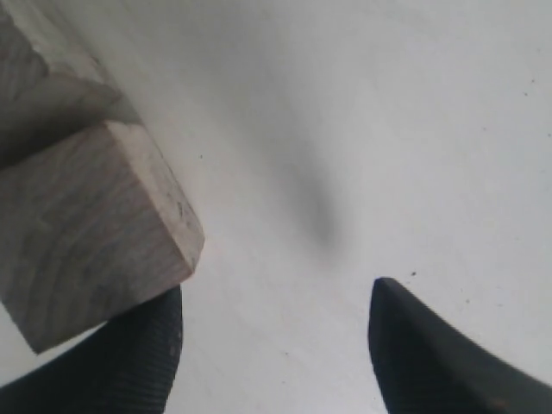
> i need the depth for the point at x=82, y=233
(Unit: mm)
94 mm.
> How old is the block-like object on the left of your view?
I can't tell its age from this image.
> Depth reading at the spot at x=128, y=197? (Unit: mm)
94 mm.
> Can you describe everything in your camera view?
I see a pale, whitish surface with a few small dark specks and a soft shadow across it. On the left is a blurry brownish-grey block-like object with visible wood-like grain, cut off by the edge of the view. Two dark gripper fingers poke in from the bottom.
